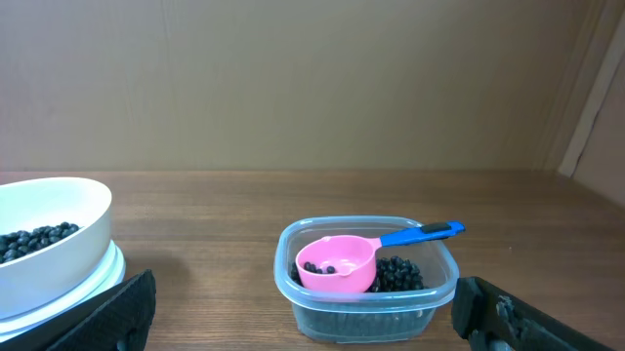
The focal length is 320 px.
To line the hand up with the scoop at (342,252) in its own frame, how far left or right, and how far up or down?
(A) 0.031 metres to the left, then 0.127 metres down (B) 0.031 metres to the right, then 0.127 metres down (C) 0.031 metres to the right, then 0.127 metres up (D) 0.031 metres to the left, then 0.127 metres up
B
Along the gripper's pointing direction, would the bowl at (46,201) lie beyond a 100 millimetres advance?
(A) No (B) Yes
B
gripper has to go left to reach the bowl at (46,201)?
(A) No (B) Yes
B
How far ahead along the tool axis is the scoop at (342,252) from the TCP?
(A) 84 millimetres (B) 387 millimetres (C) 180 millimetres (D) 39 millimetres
C
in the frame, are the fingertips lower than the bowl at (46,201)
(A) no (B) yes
B
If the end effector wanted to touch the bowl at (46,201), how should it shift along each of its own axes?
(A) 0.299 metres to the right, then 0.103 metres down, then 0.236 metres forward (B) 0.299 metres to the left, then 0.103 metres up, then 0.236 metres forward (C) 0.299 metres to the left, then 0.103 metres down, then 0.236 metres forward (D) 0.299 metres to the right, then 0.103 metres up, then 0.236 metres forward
C
